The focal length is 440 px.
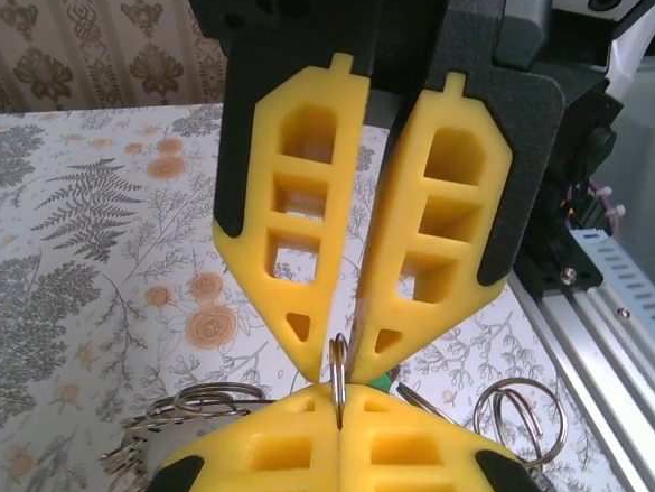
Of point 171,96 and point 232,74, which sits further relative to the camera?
point 171,96

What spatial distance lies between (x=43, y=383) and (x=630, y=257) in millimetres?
507

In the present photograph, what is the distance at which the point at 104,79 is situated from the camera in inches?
22.85

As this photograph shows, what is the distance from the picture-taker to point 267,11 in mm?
95

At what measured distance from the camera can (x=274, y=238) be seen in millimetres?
90

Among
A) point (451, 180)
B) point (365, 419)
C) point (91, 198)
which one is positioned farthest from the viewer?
point (91, 198)

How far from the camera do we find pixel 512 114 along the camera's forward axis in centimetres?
8.0

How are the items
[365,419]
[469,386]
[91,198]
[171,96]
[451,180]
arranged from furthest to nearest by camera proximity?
[171,96] > [91,198] > [469,386] > [451,180] > [365,419]

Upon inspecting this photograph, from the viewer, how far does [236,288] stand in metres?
0.367

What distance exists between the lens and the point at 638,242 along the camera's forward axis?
1.386 ft

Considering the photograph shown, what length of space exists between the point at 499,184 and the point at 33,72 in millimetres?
667

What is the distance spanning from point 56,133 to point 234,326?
14.05 inches

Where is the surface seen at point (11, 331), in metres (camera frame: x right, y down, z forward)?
(-0.241, 0.065, 0.331)

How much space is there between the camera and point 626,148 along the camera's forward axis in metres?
0.535

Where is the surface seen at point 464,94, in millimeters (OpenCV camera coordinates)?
(25, -28, 79)

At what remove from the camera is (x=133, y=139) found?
51.0 centimetres

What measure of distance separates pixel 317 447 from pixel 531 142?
0.065 metres

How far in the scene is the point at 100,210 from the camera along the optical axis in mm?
425

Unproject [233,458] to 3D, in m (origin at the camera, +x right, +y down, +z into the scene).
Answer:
(-0.014, 0.032, 0.065)

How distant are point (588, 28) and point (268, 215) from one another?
0.281ft

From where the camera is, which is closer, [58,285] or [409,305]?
[409,305]

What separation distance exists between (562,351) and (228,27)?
340 mm

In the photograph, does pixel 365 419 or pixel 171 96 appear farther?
pixel 171 96
